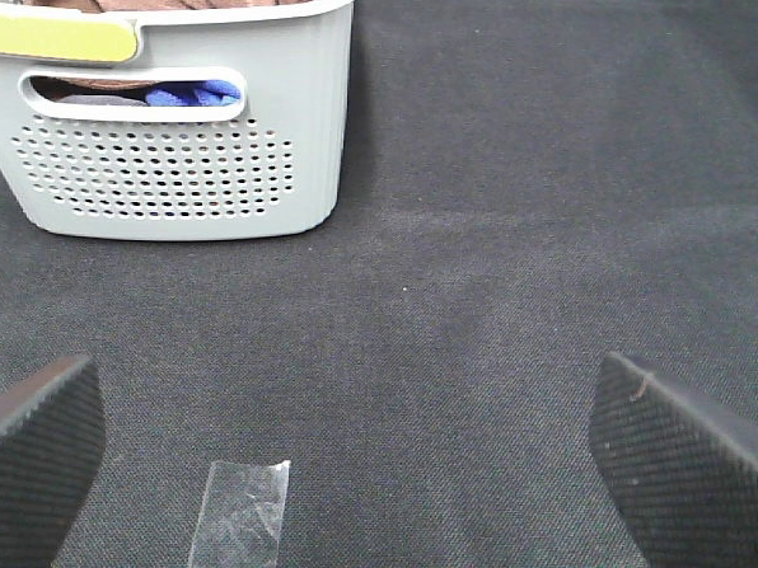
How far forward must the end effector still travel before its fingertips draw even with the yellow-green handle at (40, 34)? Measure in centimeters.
24.4
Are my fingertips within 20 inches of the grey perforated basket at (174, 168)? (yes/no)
Yes
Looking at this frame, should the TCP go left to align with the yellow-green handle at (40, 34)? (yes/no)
Yes
